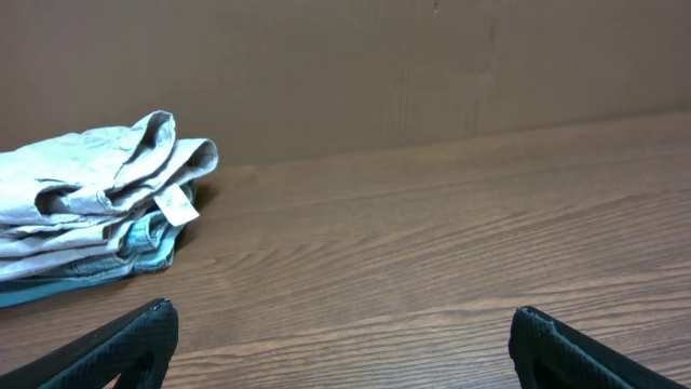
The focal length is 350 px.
Would a 20 centimeters advance of the TCP along its approach vector fall short of the little white tag? (Y/N) Y
What is the lateral distance, with direction, from the gripper tips to the little white tag? About 20.0 centimeters left, I think.
